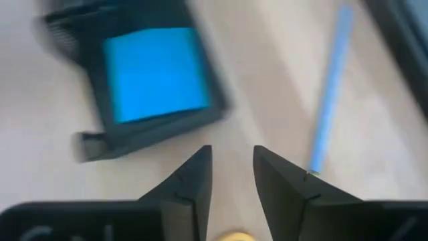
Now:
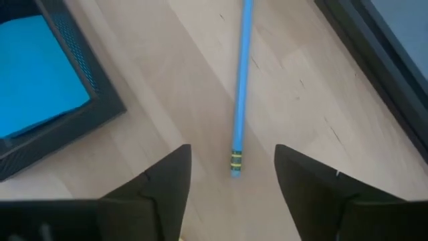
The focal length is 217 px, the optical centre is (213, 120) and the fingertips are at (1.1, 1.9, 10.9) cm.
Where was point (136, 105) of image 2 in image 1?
[233, 114]
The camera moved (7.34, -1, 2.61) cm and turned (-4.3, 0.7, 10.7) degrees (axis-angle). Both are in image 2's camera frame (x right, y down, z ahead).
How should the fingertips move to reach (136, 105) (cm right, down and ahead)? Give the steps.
Same point in image 1: (233, 114)
Lens distortion: small
Corrected for the turn = (233, 114) rotated by (4.3, -0.7, -10.7) degrees = (227, 94)
Shift in x = 227 - 136 = 91 px
Pixels from centre = 227 - 213 = 14 px
Depth = (focal length * move right - pixels from centre * move ahead) / shift = (217 * 7.34 - 14 * 2.61) / 91 = (1592.78 - 36.54) / 91 = 1556.24 / 91 = 17.1 cm
Right of the camera = (x - centre x) * depth / focal length = (136 - 213) * 17.1 / 217 = -6.1 cm
Down from the camera = (y - centre y) * depth / focal length = (105 - 120) * 17.1 / 217 = -1.2 cm
Offset = (right, down, depth) - fingertips = (-6.1, -1.2, 17.1) - (1.1, 1.9, 10.9) = (-7.2, -3.1, 6.2) cm
Would the fingertips close on that exact spot? no
